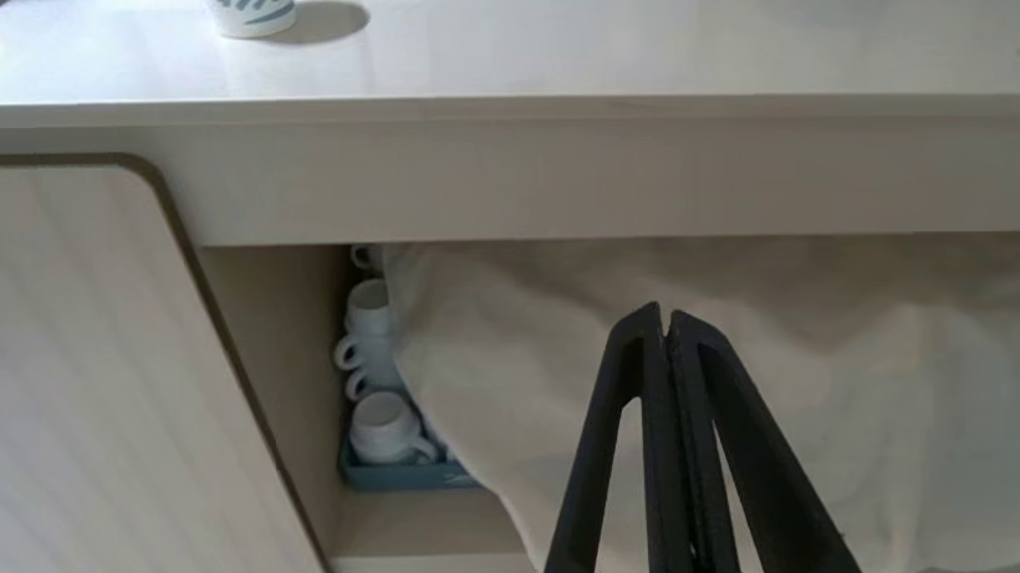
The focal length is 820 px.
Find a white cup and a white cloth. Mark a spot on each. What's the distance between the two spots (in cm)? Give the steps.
White cup: pixel (387, 430), depth: about 83.3 cm
White cloth: pixel (907, 337), depth: about 76.8 cm
Gap in the image plane: about 51.7 cm
Depth gap = 83.3 - 76.8 = 6.5 cm
Straight-line distance = sqrt(gap in the image plane^2 + depth gap^2) = sqrt(51.7^2 + 6.5^2) = 52.1 cm
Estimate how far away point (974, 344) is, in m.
0.78
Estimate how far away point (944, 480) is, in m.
0.82
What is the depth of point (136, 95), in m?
0.47
